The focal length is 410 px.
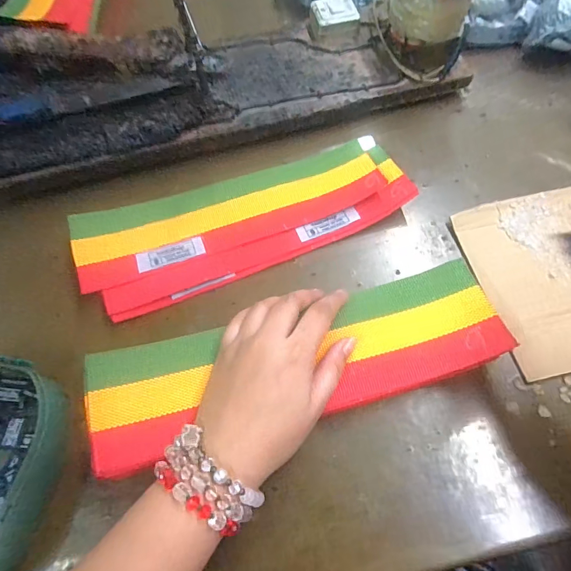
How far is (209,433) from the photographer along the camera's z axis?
0.803ft

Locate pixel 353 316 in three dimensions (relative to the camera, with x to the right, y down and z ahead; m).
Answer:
(0.052, 0.024, 0.313)

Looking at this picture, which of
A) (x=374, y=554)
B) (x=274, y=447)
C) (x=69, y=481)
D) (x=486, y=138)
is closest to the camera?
(x=274, y=447)

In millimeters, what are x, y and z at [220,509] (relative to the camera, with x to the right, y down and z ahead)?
(-36, 122, 223)

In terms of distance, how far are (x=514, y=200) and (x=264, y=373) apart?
290mm

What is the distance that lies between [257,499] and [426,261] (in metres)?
0.24

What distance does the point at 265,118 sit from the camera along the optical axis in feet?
1.36

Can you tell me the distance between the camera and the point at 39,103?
40.0 cm

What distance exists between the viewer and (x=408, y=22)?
40.0cm

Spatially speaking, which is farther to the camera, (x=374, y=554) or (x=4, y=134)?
(x=4, y=134)

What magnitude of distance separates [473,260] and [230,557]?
0.30 meters

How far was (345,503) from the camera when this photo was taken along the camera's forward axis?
0.28 metres

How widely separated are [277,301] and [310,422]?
8.7 centimetres

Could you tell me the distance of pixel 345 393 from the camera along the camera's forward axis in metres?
0.29

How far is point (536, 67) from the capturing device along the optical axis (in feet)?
1.56

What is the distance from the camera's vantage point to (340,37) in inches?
18.13

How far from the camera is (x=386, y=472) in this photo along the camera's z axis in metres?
0.29

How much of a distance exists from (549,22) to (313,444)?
1.619 feet

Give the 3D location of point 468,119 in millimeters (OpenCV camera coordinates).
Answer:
(197, -178, 439)

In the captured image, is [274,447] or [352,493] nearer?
[274,447]

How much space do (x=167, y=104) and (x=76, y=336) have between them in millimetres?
240

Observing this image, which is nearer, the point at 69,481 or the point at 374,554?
the point at 374,554

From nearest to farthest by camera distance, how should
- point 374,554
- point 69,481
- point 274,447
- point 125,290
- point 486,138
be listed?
point 274,447
point 374,554
point 69,481
point 125,290
point 486,138
